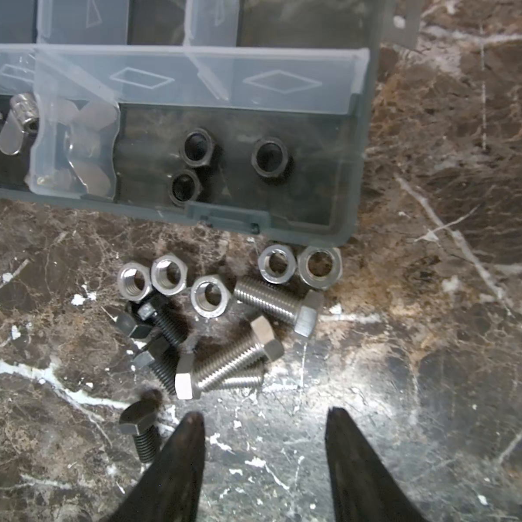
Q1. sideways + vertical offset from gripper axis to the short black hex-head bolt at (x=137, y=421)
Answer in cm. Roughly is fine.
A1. left 8 centimetres, down 8 centimetres

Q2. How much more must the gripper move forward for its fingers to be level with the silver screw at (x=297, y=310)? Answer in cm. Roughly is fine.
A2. around 7 centimetres

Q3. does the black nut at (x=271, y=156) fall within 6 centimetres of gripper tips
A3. no

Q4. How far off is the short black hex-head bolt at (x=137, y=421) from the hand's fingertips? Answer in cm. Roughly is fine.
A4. around 13 centimetres

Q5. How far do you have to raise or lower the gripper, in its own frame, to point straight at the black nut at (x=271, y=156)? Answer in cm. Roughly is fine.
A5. up 6 centimetres

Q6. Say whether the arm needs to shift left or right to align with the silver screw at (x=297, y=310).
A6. right

